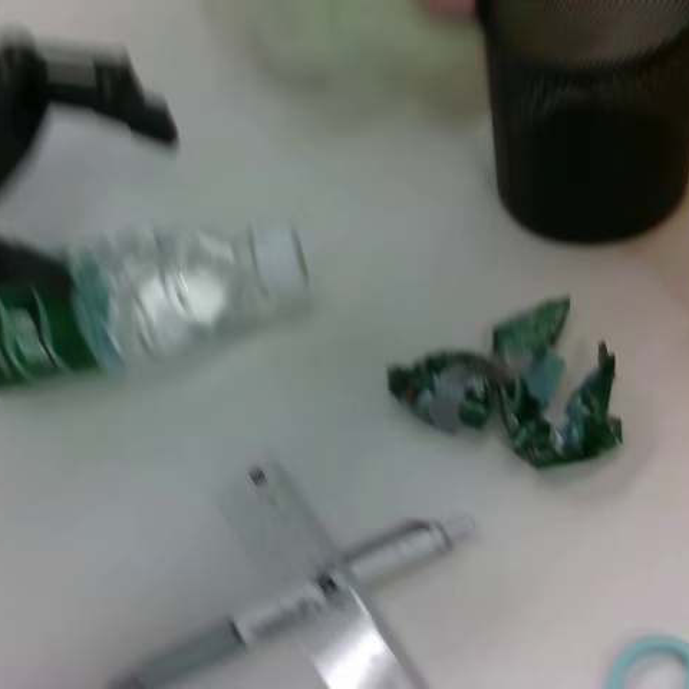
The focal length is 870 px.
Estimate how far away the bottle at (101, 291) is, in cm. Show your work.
Actual size ≈ 5.7 cm
Edges: (91, 245), (120, 370)
Size in the image = √((120 - 91)² + (370 - 245)²) = 128 px
Depth = focal length × actual size / size in the image = 870 × 5.7 / 128 = 38.7 cm
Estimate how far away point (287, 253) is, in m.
0.373
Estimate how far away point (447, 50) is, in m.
0.459
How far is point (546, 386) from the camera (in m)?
0.336
